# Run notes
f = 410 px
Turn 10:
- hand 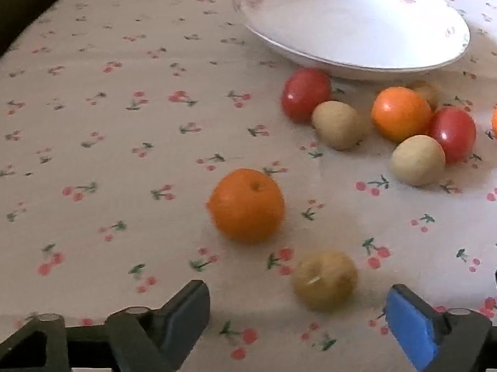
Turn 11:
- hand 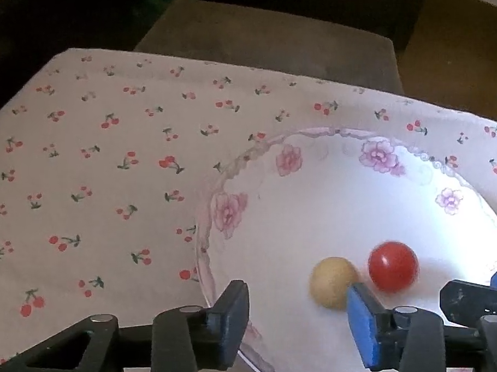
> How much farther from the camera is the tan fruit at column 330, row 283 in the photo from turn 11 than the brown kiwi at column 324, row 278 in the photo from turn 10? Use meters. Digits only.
0.043
